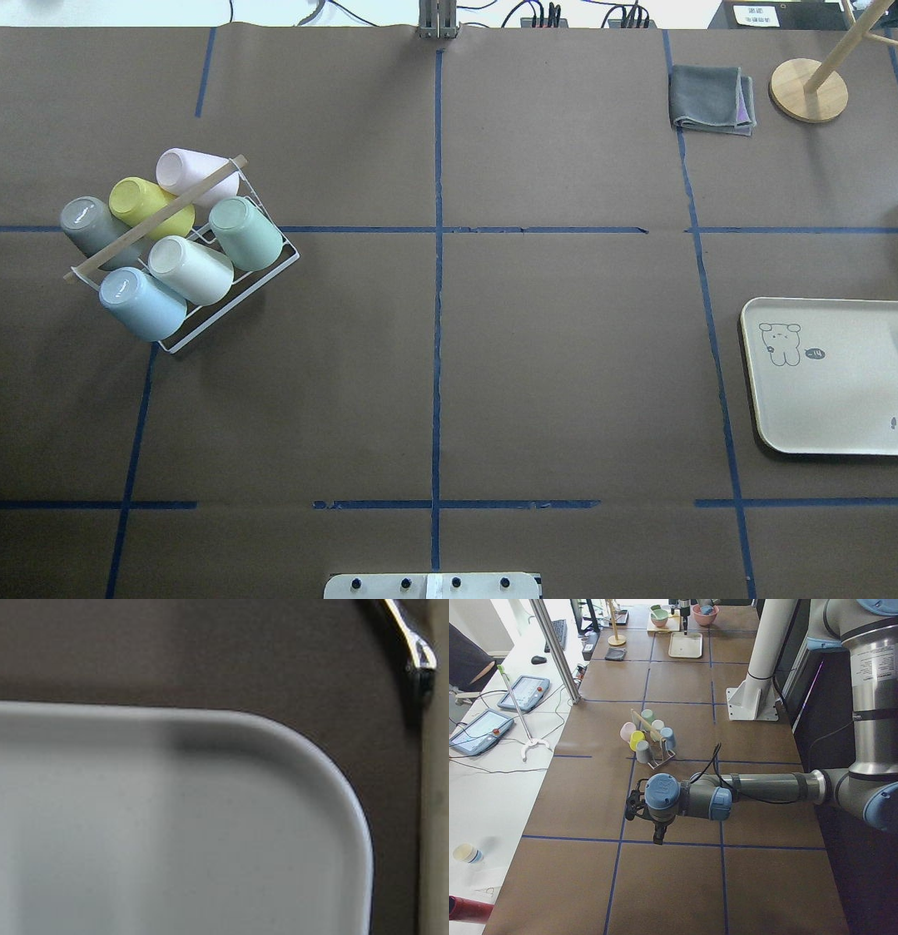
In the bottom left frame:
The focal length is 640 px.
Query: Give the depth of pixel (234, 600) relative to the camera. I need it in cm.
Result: Seen from the camera, pixel (234, 600) lies at a depth of 15.6 cm.
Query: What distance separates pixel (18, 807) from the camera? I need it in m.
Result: Measured from the camera, pixel (18, 807) is 0.160 m away.
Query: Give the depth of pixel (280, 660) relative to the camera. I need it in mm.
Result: Seen from the camera, pixel (280, 660) lies at a depth of 155 mm.
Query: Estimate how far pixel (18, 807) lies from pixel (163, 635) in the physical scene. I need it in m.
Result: The segment joining pixel (163, 635) and pixel (18, 807) has a length of 0.056 m.
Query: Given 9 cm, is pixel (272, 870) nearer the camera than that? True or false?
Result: False
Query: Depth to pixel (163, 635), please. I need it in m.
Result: The estimated depth of pixel (163, 635) from the camera is 0.158 m.
